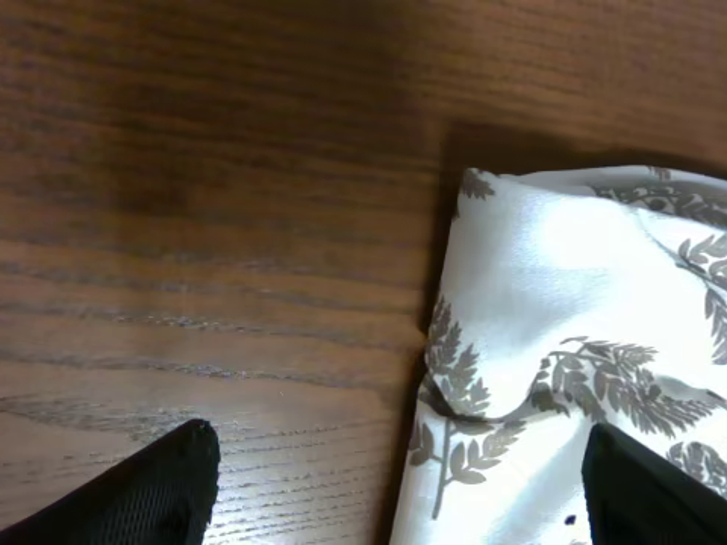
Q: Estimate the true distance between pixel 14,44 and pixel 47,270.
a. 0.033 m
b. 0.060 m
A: b.
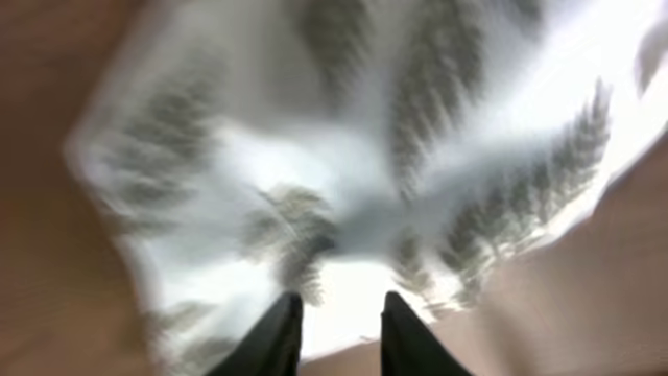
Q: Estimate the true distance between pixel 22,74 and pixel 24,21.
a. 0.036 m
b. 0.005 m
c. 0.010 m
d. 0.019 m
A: a.
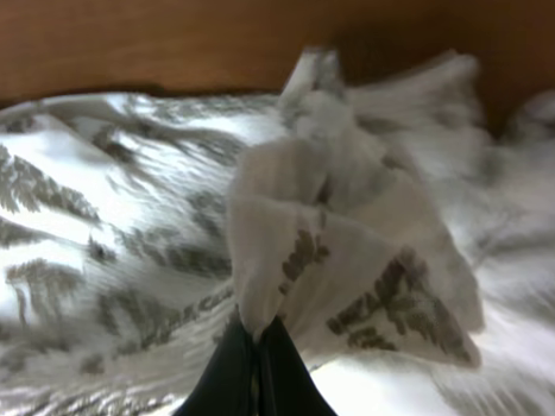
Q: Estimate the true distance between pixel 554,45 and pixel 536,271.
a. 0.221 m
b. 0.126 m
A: b.
